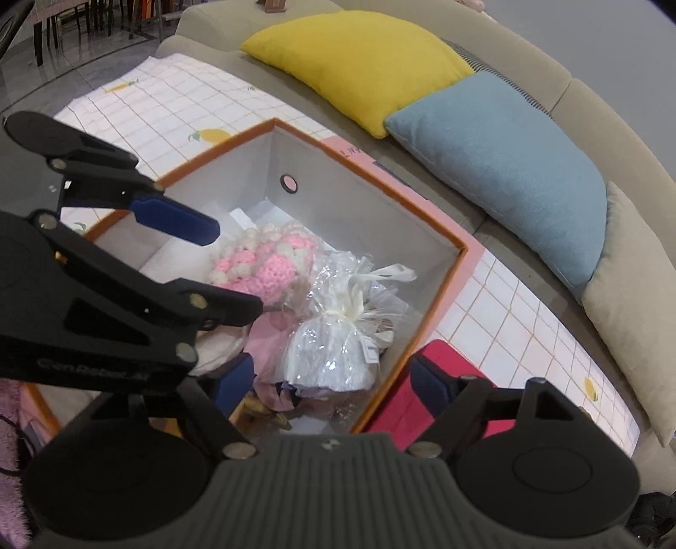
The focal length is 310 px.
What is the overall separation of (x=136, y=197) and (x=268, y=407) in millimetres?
166

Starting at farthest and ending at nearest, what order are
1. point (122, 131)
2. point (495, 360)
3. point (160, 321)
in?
point (122, 131)
point (495, 360)
point (160, 321)

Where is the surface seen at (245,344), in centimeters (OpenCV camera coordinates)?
(-6.9, 4.6, 23.7)

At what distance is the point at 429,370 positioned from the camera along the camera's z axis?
11.3 centimetres

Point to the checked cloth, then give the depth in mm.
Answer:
(178, 106), 427 mm

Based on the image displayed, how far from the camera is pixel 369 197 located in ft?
0.878

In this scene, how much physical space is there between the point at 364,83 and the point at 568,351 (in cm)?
52.6

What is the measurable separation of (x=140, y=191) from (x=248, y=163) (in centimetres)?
17.4

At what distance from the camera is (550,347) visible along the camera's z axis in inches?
14.04

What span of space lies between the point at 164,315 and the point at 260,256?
13.6cm

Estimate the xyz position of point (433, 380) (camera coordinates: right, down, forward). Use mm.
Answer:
(36, 35, 107)

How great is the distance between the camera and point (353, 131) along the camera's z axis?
1.596 feet

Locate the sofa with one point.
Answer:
(592, 110)

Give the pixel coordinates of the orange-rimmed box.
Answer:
[440,292]

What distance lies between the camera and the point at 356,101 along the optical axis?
0.451 m

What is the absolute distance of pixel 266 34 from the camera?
512 millimetres

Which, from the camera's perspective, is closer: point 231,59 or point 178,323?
point 178,323

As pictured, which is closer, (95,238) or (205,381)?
(205,381)

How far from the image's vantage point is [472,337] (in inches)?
13.26

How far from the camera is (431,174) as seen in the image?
476 millimetres
